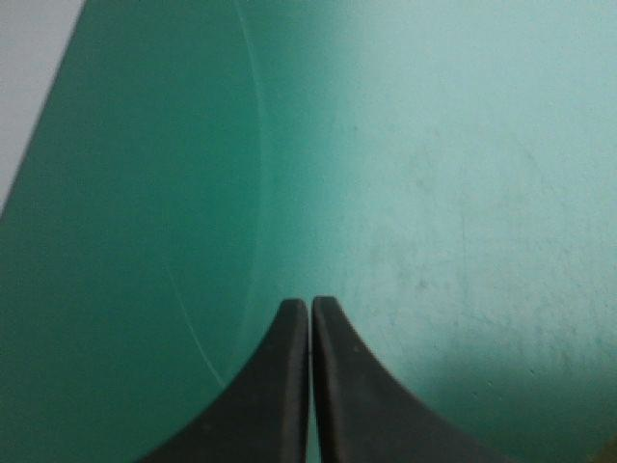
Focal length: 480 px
I'm checking: the spot at column 584, row 364 further than 50 cm from the camera? Answer: nope
I'm checking: the spot at column 94, row 269 further than 80 cm from the camera? Answer: nope
I'm checking: the spot at column 171, row 108 further than 30 cm from the camera? Answer: yep
I'm checking: the spot at column 552, row 427 further than 50 cm from the camera? Answer: nope
I'm checking: the spot at column 613, row 281 further than 20 cm from the camera? Answer: yep
I'm checking: the spot at column 367, row 381 further than 20 cm from the camera? Answer: nope
Find the depth of the spot at column 574, row 92. Answer: The depth is 41.6 cm.
